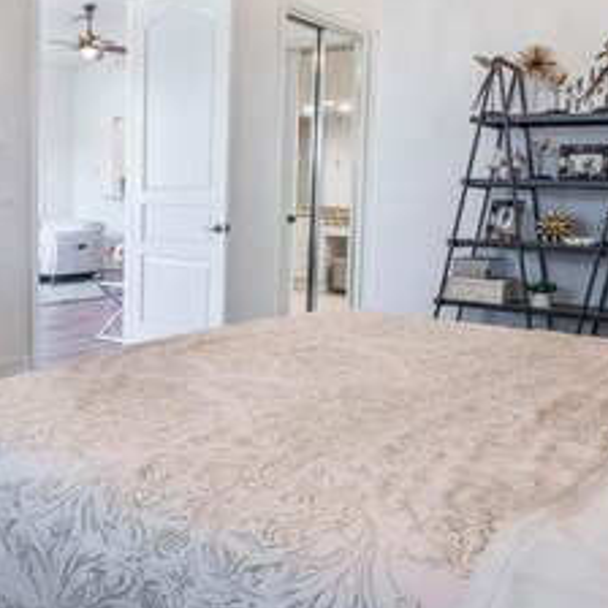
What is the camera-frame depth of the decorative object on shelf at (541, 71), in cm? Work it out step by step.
Edge pixels: (533, 43), (554, 108)
Real size parallel to the image plane ≈ 30.3 cm
Size in pixels = √((554 − 533)² + (108 − 43)²) = 68 px
Focal length ≈ 820 px
Distance from the camera = focal length × real size / size in pixels = 820 × 30.3 / 68 = 365.4 cm
